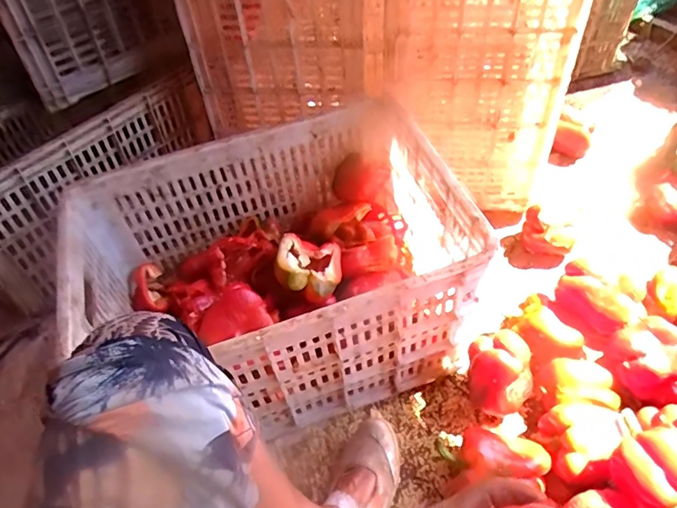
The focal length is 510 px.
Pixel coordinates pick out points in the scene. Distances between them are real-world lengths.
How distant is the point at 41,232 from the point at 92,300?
0.18 metres

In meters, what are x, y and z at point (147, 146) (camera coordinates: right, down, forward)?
(-0.346, -0.195, 0.930)

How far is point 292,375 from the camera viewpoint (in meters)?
0.64

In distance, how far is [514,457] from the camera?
0.68 m

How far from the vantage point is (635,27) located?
58.33 inches

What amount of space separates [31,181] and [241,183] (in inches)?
12.77

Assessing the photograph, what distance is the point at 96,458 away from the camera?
15.10 inches

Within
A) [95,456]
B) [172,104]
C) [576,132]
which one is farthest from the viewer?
[576,132]

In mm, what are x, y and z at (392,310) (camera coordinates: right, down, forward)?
(65, 67, 609)

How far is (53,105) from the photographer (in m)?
0.88

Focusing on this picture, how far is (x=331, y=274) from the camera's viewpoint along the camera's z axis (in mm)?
779

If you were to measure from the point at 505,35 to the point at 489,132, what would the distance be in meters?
0.18

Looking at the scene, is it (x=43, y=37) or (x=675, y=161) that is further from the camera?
(x=675, y=161)

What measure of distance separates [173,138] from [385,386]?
2.103 feet

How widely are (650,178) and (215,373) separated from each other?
99.6 cm

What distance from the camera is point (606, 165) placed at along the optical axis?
3.717 ft

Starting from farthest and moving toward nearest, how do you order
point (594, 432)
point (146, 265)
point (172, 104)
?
1. point (172, 104)
2. point (146, 265)
3. point (594, 432)

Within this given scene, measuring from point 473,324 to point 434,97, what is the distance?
442mm

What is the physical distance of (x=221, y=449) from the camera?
16.96 inches

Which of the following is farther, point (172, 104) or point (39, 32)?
point (172, 104)

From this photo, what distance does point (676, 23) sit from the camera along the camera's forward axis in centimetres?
145.9

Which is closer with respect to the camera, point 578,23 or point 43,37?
point 578,23

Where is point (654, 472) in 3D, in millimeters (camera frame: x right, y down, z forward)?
(366, 253, 595)
